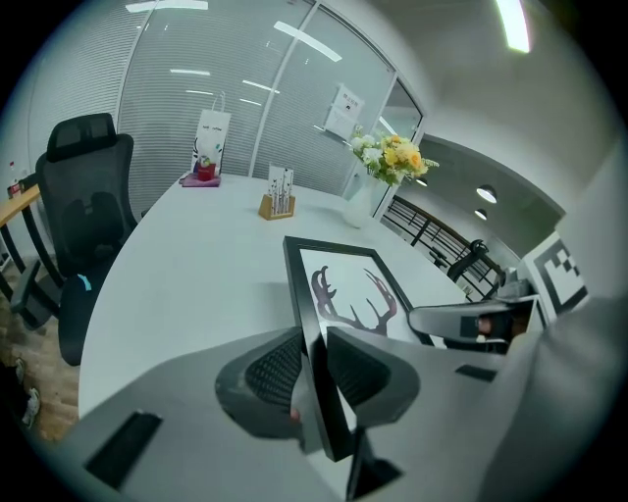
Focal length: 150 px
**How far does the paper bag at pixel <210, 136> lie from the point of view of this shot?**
41.3 centimeters or so.

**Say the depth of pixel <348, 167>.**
The camera is 142.1 centimeters from pixel <348, 167>.

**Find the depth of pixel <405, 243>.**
About 65.8 centimeters.

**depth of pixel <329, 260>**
It's roughly 16.0 centimeters from the lens.

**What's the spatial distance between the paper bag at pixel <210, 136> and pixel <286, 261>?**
Roughly 63.7 centimeters.

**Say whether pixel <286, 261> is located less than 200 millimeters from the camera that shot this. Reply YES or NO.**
YES

